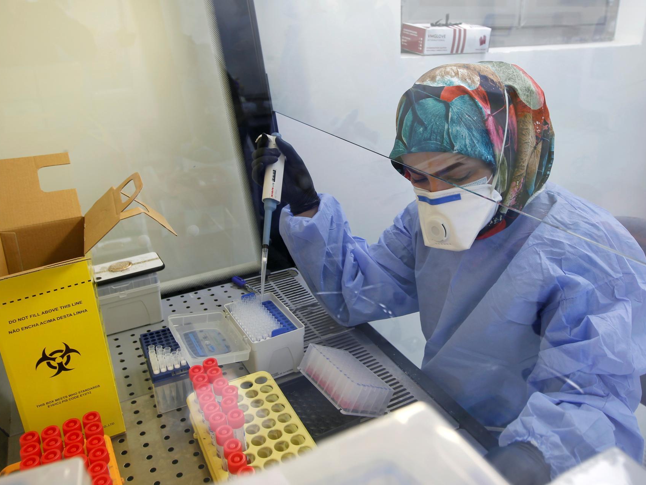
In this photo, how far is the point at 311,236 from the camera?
114 cm

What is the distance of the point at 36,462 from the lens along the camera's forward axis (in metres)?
0.64

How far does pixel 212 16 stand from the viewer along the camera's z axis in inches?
50.5

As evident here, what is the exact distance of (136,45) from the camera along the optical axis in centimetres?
124

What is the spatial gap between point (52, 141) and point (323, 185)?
73 cm

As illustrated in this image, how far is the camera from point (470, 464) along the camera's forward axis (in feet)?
0.98

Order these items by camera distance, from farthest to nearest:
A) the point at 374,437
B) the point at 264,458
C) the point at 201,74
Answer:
1. the point at 201,74
2. the point at 264,458
3. the point at 374,437

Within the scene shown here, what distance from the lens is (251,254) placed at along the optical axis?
143cm

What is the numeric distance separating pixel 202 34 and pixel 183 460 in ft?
3.59

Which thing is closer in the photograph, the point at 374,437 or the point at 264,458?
the point at 374,437

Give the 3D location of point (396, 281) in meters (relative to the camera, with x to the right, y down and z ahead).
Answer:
(0.18, 0.09, 1.14)

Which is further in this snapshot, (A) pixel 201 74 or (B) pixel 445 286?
(A) pixel 201 74

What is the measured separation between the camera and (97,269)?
1.14 m

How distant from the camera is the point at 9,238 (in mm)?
865

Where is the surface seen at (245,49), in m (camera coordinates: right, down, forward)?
(-0.22, -0.55, 1.31)

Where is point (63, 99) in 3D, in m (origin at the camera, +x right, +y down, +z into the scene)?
(-0.68, -0.37, 1.19)

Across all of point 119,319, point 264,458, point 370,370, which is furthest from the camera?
point 119,319

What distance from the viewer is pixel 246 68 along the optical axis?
1325 millimetres

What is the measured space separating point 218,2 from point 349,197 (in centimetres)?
67

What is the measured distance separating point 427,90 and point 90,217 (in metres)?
0.66

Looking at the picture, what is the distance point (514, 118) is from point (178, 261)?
1.05 m

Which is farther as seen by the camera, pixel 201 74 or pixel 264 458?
pixel 201 74
